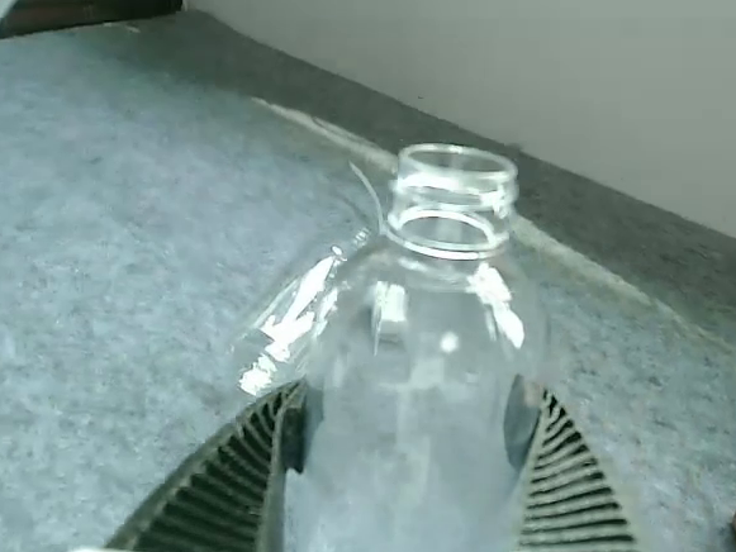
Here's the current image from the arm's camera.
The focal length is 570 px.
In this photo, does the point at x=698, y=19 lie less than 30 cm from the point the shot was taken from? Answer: No
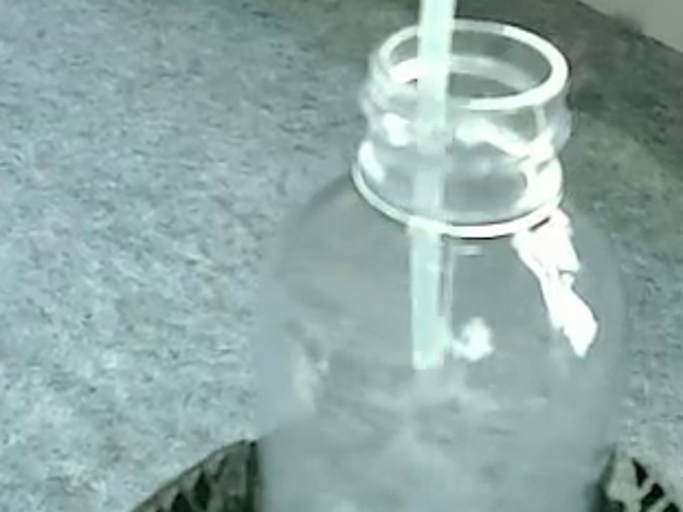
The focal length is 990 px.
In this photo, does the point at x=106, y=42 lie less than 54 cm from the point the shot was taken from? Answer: Yes
